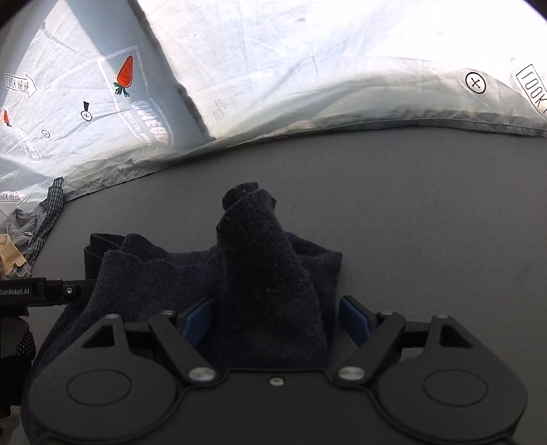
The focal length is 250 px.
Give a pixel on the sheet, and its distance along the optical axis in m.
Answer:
(308, 68), 0.231 m

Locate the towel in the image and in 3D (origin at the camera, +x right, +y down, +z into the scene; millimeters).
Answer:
(260, 274), at (-9, 18, 121)

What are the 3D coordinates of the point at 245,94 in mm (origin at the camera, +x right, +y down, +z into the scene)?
(-40, -168, 267)

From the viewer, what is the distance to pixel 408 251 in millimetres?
168

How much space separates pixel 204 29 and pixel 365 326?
299mm

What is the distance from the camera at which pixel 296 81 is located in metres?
0.246

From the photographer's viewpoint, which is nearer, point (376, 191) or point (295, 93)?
point (376, 191)

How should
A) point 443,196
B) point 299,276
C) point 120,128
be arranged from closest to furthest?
point 299,276 < point 443,196 < point 120,128

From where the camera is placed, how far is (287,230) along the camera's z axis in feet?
0.704

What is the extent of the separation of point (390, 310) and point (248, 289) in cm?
9.4

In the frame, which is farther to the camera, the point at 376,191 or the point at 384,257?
the point at 376,191

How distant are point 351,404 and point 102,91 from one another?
1.456 feet

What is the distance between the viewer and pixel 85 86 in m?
0.257

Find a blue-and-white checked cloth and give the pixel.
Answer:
(48, 219)

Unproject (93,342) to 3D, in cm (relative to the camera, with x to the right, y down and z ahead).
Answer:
(-6.4, 3.6, 6.5)

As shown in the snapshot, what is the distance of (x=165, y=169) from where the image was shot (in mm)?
366

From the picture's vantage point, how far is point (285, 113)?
28.1cm

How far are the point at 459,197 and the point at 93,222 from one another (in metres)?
0.522

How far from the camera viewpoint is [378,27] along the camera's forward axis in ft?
0.575

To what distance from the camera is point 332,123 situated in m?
0.273
